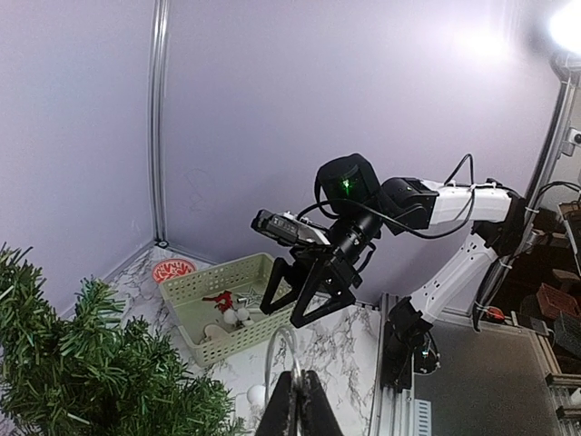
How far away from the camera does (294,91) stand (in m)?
0.67

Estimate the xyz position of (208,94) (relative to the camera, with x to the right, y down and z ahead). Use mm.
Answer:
(-227, -334, 724)

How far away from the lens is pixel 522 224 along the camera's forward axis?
452mm

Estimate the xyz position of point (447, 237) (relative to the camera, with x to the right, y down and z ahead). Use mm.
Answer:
(386, 35, 718)

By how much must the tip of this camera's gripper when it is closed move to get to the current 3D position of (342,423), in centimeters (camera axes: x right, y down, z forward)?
(8.5, 31.3, 38.4)

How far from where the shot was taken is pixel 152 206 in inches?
35.20

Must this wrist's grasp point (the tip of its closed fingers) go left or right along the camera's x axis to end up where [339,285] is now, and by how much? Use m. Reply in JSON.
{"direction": "right", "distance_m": 0.049}

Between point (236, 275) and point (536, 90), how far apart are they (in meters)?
0.87

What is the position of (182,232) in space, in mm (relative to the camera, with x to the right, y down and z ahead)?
(-365, 29, 944)

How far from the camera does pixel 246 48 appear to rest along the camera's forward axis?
2.131 ft

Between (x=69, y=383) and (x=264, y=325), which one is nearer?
(x=69, y=383)

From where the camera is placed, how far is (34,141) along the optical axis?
43.3 cm

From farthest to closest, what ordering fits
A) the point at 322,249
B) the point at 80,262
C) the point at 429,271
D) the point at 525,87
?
the point at 429,271
the point at 80,262
the point at 525,87
the point at 322,249

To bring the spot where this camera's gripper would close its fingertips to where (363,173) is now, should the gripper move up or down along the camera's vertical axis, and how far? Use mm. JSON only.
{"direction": "up", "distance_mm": 117}

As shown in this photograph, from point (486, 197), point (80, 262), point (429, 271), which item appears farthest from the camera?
point (429, 271)

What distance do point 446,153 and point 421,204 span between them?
0.32 m

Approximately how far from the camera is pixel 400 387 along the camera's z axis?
1.810 ft

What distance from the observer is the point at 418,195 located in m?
0.39

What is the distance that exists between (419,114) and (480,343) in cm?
60.9

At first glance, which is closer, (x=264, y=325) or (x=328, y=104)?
(x=264, y=325)

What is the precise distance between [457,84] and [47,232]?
0.96 meters

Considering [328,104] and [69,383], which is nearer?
[69,383]

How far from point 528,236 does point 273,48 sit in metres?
0.78

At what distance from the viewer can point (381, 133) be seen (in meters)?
0.66

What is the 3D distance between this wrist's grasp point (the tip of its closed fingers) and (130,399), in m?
0.14

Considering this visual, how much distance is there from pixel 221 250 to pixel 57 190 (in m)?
0.52

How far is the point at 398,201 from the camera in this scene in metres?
0.40
